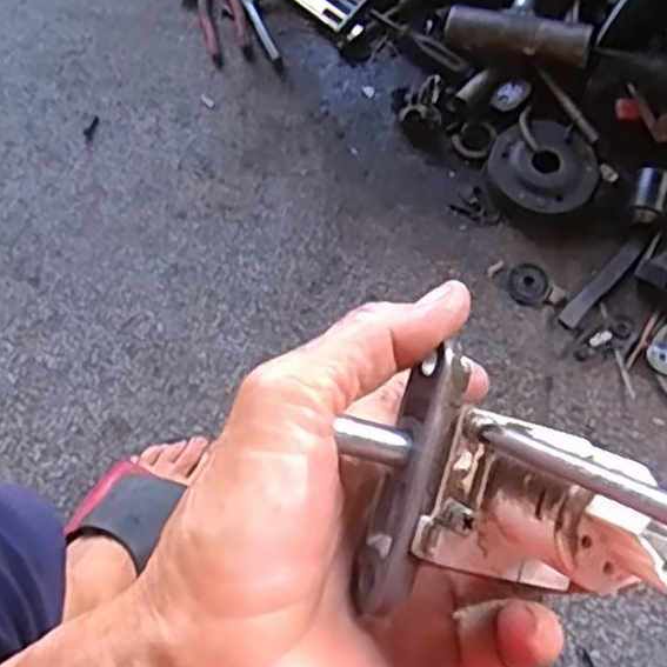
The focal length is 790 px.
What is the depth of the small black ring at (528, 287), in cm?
74.2
